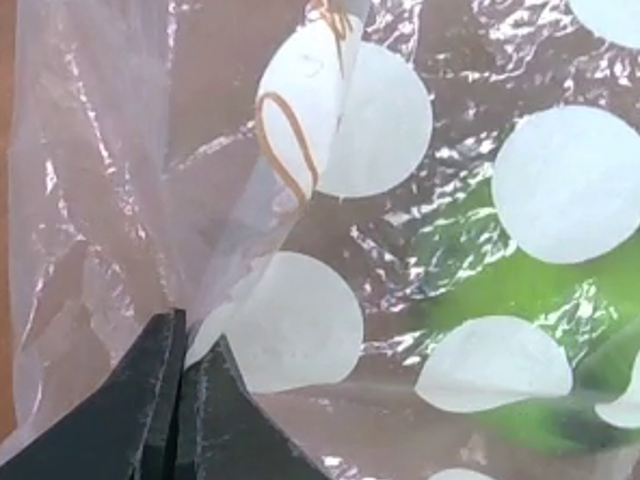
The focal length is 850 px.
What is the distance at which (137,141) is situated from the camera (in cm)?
18.2

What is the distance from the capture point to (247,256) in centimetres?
18.2

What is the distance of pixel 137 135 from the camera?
0.598ft

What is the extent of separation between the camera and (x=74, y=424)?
0.093 meters

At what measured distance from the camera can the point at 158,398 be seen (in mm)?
103

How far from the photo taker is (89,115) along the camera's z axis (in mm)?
183

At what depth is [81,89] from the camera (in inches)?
7.18
